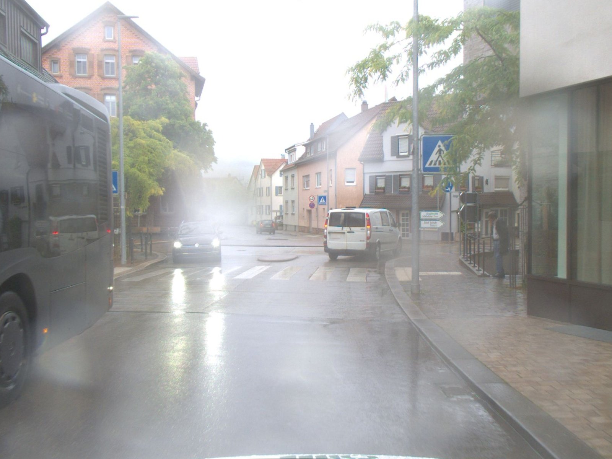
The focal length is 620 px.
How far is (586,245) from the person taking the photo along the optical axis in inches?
366

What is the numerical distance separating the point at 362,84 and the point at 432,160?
2836 millimetres

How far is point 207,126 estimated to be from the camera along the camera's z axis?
146ft

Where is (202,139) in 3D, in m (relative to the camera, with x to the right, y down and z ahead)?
(-7.47, -6.18, 44.29)

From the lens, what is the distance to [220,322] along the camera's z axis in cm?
948

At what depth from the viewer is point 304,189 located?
64799mm

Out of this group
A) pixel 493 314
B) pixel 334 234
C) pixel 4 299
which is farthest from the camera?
pixel 334 234

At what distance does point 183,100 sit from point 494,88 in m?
34.7

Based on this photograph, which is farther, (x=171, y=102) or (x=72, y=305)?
(x=171, y=102)

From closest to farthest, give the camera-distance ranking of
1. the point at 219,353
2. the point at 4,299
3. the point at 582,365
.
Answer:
the point at 4,299
the point at 582,365
the point at 219,353

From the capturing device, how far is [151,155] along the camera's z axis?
23.8 meters

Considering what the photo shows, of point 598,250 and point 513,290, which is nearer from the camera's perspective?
point 598,250

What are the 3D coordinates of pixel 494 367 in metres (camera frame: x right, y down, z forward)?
(1.91, 1.34, 6.30)

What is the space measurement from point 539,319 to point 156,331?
5603mm

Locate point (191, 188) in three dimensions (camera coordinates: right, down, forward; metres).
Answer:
(-8.81, -3.02, 47.40)

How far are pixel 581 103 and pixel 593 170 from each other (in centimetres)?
100

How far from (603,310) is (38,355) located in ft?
23.4

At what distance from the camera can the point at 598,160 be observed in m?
9.05

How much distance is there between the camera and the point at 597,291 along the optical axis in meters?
8.64

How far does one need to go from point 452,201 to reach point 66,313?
37765mm

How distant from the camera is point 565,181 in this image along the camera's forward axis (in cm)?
955

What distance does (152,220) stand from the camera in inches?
1763
